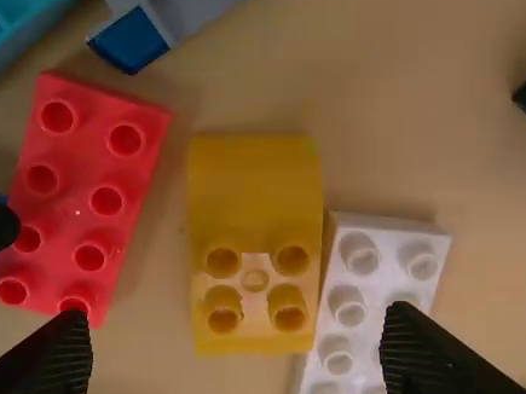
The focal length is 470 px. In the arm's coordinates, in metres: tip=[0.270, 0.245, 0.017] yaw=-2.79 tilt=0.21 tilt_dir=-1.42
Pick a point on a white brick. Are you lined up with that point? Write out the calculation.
White brick: at (364, 313)
Spot straight below the gripper: (233, 279)
Gap right in the picture ≈ 0.036 m
Gap up in the picture ≈ -0.016 m
Picture right, in the arm's axes = (cos(yaw), sin(yaw)) = (cos(-2.79), sin(-2.79)) = (-0.939, -0.344)
Picture up, in the arm's axes = (-sin(yaw), cos(yaw)) = (0.344, -0.939)
Move = gap right * picture right + gap up * picture up = 0.036 * (-0.939, -0.344) + (-0.016) * (0.344, -0.939) = (-0.039, 0.003) m
Goal = tip + move = (0.270, 0.245) + (-0.039, 0.003) = (0.231, 0.248) m
Distance to move = sqrt((-0.039)^2 + 0.003^2) = 0.039 m
Lined up (within 0.02 m)? 0.039 >= 0.02, so no
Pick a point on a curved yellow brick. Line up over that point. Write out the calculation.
Curved yellow brick: at (255, 241)
Spot straight below the gripper: (233, 279)
Gap right in the picture ≈ 0.005 m
Gap up in the picture ≈ 0.010 m
Picture right, in the arm's axes = (cos(yaw), sin(yaw)) = (cos(-2.79), sin(-2.79)) = (-0.939, -0.344)
Picture up, in the arm's axes = (-sin(yaw), cos(yaw)) = (0.344, -0.939)
Move = gap right * picture right + gap up * picture up = 0.005 * (-0.939, -0.344) + 0.010 * (0.344, -0.939) = (-0.001, -0.011) m
Goal = tip + move = (0.270, 0.245) + (-0.001, -0.011) = (0.269, 0.234) m
Distance to move = sqrt((-0.001)^2 + (-0.011)^2) = 0.011 m
Lined up before the move (within 0.02 m)? 0.011 < 0.02, so yes
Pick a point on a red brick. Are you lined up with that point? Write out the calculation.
Red brick: at (80, 191)
Spot straight below the gripper: (233, 279)
Gap right in the picture ≈ -0.038 m
Gap up in the picture ≈ 0.020 m
Picture right, in the arm's axes = (cos(yaw), sin(yaw)) = (cos(-2.79), sin(-2.79)) = (-0.939, -0.344)
Picture up, in the arm's axes = (-sin(yaw), cos(yaw)) = (0.344, -0.939)
Move = gap right * picture right + gap up * picture up = -0.038 * (-0.939, -0.344) + 0.020 * (0.344, -0.939) = (0.043, -0.006) m
Goal = tip + move = (0.270, 0.245) + (0.043, -0.006) = (0.313, 0.239) m
Distance to move = sqrt(0.043^2 + (-0.006)^2) = 0.043 m
Lined up (within 0.02 m)? 0.043 >= 0.02, so no
